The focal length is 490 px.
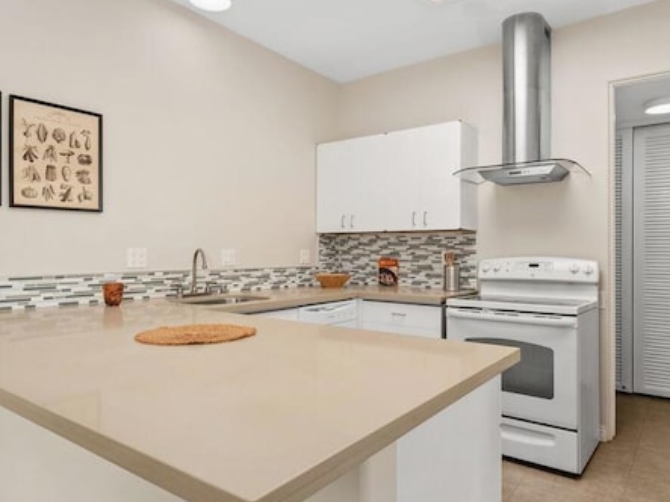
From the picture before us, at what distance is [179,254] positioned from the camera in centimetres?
290

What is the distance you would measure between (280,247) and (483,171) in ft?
5.09

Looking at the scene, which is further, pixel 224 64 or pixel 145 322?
pixel 224 64

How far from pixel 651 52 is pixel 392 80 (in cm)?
179

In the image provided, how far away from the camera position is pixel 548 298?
303 cm

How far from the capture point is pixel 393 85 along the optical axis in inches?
153

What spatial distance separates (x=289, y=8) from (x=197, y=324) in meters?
2.14

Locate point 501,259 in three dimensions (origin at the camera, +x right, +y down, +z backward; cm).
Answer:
(111, 5, -322)

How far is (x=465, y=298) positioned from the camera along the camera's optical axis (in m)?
3.14

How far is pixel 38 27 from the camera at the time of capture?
2245mm

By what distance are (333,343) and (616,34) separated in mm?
2819

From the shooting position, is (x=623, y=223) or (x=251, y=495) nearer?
(x=251, y=495)

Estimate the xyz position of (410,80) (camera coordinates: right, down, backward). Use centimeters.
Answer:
(60, -135, -380)

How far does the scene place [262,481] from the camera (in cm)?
57

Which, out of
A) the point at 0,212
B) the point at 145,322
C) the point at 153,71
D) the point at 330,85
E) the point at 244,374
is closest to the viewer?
the point at 244,374

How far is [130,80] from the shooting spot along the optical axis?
2.64 metres

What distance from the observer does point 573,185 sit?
3.07 meters

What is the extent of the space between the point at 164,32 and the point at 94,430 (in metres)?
2.67

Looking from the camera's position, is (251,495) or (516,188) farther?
(516,188)

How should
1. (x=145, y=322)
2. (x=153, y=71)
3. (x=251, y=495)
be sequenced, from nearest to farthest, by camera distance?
(x=251, y=495) → (x=145, y=322) → (x=153, y=71)

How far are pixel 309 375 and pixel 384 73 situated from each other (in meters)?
3.43

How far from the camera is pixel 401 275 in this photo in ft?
12.6

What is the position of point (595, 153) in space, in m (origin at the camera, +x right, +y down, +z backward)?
(1.62, -0.61, -2.99)
